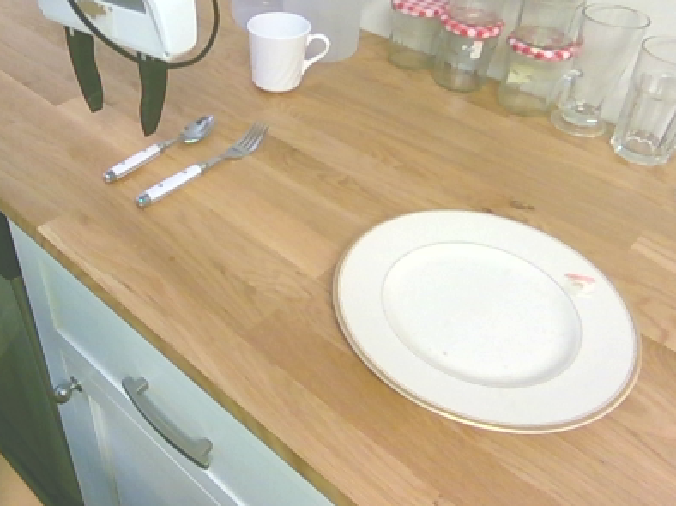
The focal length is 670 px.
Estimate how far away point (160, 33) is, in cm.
59.5
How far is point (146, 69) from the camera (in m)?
0.65
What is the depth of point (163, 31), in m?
0.59
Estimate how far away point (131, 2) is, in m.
0.61
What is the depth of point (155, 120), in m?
0.69
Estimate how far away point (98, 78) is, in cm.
73.2
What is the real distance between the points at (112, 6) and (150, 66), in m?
0.06
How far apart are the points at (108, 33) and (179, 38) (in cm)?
8.5
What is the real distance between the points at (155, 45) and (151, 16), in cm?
2.7
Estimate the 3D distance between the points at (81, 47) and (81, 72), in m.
0.03
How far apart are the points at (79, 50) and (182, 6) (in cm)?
16.1
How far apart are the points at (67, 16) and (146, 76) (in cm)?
11.0
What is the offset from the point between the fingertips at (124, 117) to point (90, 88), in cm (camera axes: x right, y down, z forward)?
-3.7, -3.2, 0.1
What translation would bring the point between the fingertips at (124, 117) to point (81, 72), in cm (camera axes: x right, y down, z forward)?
-4.5, -4.7, -0.5
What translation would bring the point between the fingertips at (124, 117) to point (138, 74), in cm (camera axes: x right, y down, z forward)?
2.5, -3.3, -6.8
